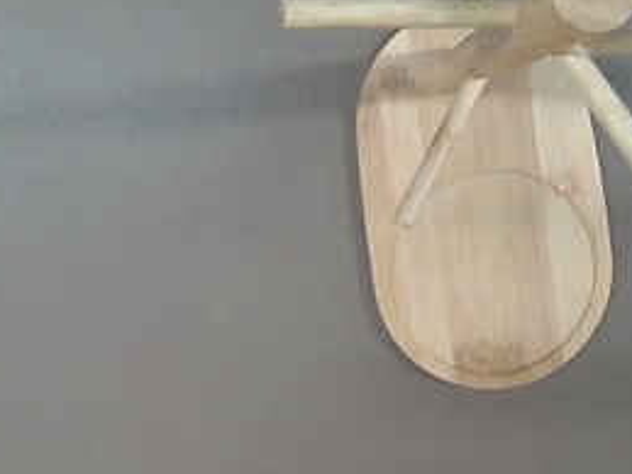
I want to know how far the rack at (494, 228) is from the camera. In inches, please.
21.7

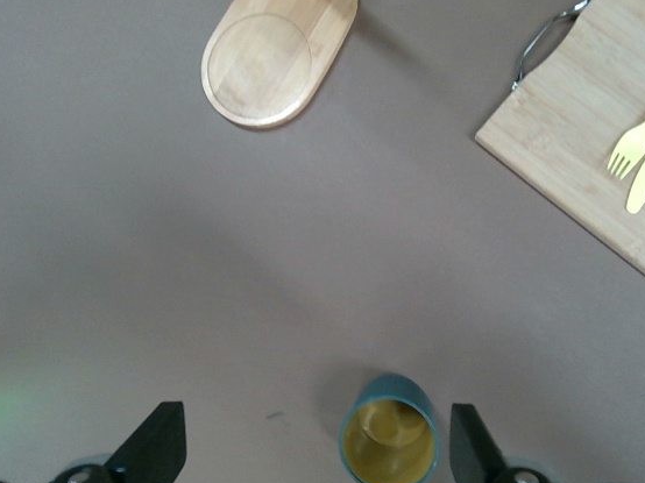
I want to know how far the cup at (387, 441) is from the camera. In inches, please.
17.0

